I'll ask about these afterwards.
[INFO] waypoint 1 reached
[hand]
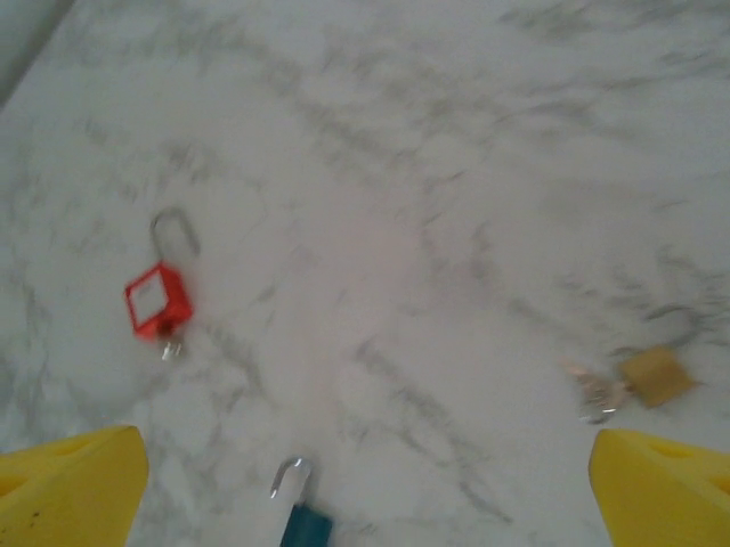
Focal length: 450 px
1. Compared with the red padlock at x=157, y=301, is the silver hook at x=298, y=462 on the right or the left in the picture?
right
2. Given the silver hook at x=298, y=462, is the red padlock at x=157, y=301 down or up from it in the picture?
up
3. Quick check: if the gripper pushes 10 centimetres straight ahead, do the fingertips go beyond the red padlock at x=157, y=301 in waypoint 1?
no
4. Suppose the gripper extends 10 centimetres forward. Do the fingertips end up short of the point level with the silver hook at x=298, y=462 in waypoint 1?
yes
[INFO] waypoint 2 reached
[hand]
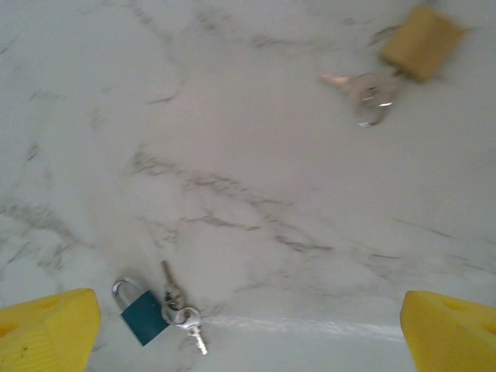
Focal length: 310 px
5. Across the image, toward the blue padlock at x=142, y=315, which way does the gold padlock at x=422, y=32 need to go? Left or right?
left
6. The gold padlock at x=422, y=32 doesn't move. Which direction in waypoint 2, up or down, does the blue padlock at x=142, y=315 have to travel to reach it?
up
